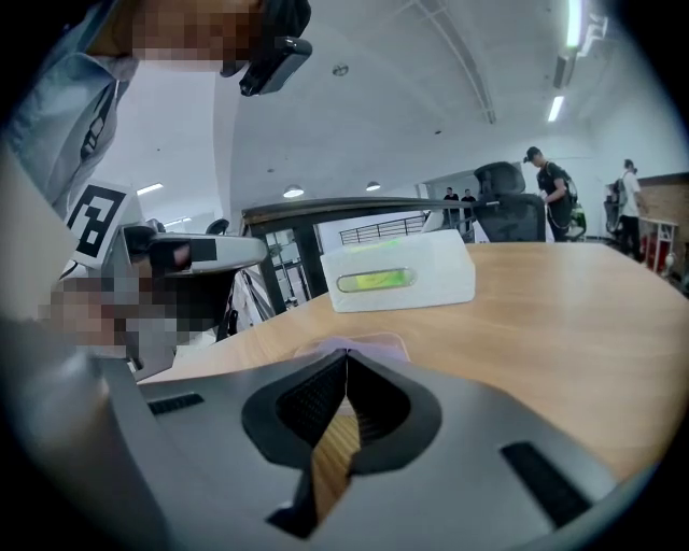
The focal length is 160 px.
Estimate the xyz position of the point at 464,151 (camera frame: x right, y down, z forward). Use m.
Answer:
(3.628, -3.689, 3.584)

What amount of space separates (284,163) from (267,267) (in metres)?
5.104

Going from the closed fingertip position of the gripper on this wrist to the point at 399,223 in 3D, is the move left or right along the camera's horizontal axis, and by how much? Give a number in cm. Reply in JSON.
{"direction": "right", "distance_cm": 237.1}

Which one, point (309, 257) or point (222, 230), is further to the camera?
point (222, 230)

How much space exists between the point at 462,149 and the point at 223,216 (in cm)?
727.6

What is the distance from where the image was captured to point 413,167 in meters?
4.812

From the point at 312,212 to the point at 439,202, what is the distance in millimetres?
1159

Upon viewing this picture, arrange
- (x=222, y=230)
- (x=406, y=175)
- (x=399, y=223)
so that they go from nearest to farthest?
(x=222, y=230)
(x=406, y=175)
(x=399, y=223)

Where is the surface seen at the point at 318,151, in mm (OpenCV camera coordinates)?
(-796, -3451, 3968)

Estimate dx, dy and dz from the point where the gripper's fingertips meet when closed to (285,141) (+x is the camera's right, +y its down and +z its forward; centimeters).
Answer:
(-147.5, -326.6, 310.8)

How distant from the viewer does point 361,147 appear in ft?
14.013

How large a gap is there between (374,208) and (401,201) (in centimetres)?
22.7

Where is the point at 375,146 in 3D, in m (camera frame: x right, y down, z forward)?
(0.923, -3.941, 4.319)

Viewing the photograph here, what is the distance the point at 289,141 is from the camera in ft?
10.666

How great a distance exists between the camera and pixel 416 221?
6198mm

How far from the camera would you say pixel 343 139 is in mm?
3714

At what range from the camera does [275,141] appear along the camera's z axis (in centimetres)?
308.3

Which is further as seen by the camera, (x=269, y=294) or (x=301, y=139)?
(x=301, y=139)

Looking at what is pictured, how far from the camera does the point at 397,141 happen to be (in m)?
4.098

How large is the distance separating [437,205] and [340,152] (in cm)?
458.7

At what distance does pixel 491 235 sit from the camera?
3.013ft

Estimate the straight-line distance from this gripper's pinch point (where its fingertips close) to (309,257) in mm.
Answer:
424

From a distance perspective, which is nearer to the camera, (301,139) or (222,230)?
(222,230)

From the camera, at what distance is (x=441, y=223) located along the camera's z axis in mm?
5021

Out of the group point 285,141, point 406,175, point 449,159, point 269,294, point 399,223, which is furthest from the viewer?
point 399,223

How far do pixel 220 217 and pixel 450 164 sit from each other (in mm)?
7173
